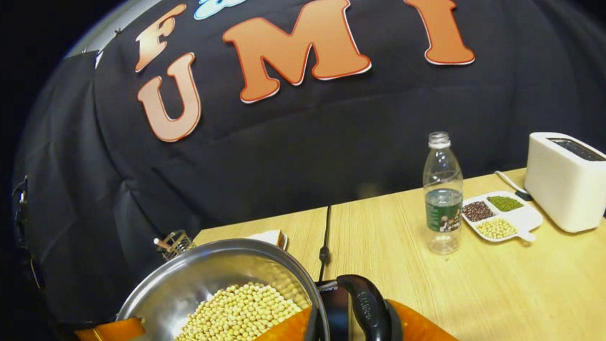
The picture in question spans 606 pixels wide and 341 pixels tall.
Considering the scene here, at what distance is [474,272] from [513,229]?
0.12 m

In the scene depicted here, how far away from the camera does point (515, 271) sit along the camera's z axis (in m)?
0.19

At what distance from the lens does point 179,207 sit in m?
0.81

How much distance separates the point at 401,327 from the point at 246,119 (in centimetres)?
63.7

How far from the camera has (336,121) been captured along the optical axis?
0.59m

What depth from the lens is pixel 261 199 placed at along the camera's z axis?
0.71 meters

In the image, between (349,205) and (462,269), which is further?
(349,205)

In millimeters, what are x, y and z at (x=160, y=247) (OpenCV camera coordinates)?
(-373, 193, 462)

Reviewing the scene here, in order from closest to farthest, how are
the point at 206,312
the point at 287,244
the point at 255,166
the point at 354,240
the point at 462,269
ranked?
the point at 206,312
the point at 462,269
the point at 354,240
the point at 287,244
the point at 255,166

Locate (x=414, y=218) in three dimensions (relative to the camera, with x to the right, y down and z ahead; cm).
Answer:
(23.4, 11.0, 42.8)

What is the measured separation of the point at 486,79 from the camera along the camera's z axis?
460 millimetres

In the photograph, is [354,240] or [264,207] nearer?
[354,240]

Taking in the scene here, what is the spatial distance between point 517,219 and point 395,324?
389 mm

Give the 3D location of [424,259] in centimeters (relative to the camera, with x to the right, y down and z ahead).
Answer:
(19.8, 16.4, 31.1)

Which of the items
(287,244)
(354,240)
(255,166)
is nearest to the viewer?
(354,240)

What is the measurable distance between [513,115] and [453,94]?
238 millimetres

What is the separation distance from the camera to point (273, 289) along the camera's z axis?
20.2 cm

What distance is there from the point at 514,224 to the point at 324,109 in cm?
52.9

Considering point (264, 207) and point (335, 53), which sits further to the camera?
point (264, 207)

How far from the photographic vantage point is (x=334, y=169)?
64.2 centimetres

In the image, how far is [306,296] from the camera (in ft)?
0.49

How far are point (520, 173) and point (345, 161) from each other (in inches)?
20.64

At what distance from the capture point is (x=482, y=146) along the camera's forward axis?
1.748 ft
